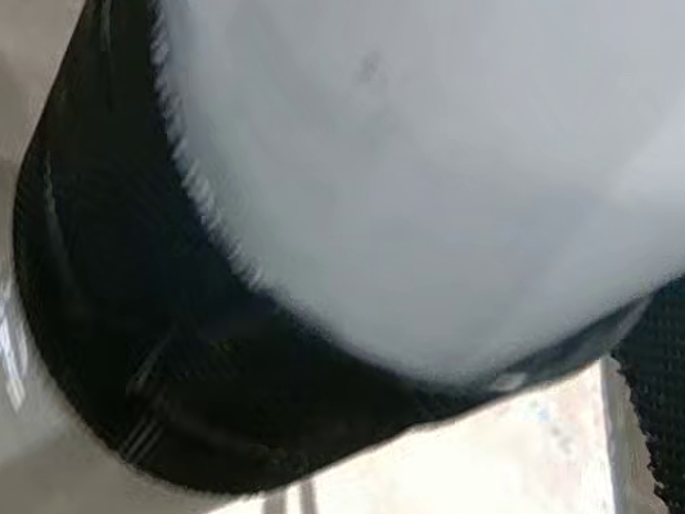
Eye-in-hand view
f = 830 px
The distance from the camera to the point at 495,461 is 0.316 m.
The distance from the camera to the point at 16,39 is 0.277 m.
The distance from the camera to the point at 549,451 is 0.330 m.
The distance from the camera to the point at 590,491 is 0.333 m.
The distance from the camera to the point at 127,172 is 0.074 m.
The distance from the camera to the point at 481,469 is 0.312 m.
